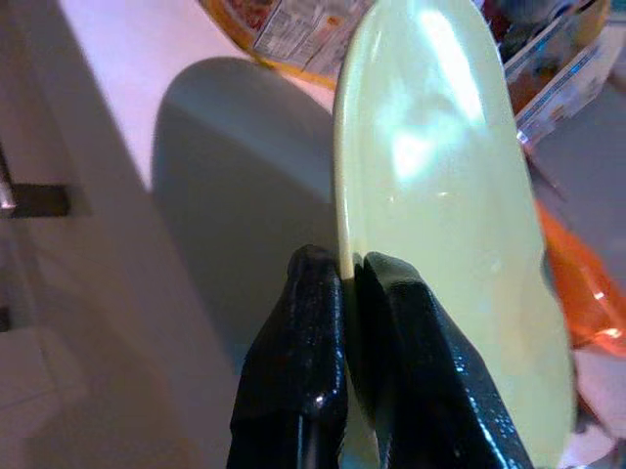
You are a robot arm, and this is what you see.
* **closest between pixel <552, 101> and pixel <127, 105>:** Pixel <127, 105>
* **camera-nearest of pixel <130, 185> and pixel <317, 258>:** Pixel <317, 258>
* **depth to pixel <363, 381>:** 7.8 cm
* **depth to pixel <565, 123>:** 52.4 cm
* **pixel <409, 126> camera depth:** 14.9 cm
